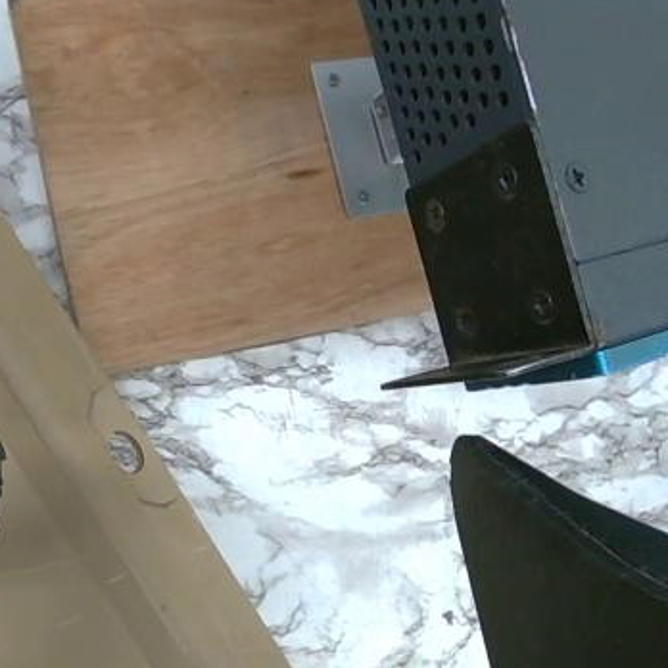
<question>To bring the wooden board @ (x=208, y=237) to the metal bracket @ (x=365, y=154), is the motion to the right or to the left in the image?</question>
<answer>right</answer>
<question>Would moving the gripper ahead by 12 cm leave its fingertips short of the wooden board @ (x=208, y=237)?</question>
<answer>Yes.</answer>
